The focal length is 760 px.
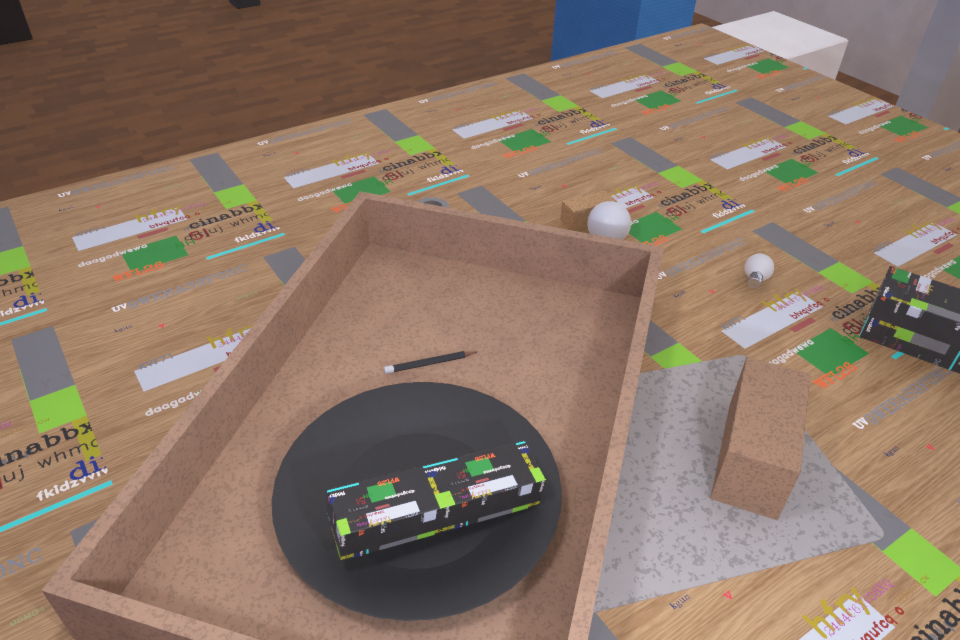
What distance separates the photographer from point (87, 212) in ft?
3.58

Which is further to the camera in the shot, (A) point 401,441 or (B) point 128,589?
(A) point 401,441

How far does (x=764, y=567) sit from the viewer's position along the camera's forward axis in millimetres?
686

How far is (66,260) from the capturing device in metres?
1.00

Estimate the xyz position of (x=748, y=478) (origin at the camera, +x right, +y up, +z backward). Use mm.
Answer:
(248, -146, -704)

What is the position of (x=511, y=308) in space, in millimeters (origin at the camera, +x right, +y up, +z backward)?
(39, 14, -948)

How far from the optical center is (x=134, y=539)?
2.137 feet

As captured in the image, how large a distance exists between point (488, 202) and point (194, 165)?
18.47 inches

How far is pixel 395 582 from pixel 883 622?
417 millimetres

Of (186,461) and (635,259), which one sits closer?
(186,461)

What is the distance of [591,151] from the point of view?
1265 mm

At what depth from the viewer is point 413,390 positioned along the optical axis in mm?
811

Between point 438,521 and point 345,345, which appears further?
point 345,345

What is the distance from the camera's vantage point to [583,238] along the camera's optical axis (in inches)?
37.05

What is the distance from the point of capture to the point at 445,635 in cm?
62.9

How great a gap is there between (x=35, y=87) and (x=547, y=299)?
9.020 feet

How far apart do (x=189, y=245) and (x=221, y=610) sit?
55.4cm
